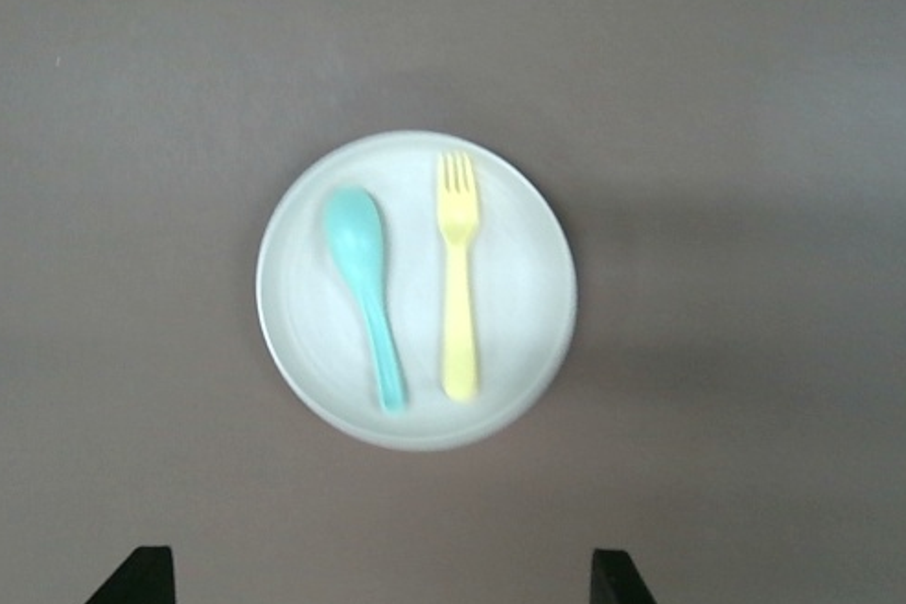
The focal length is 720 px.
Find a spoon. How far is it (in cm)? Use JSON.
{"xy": [350, 216], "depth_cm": 44.1}
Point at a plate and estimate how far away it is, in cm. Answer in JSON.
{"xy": [522, 262], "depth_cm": 45.4}
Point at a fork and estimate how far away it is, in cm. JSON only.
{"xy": [455, 172], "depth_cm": 44.1}
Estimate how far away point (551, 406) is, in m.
0.475
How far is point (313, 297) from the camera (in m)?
0.465
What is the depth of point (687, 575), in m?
0.494
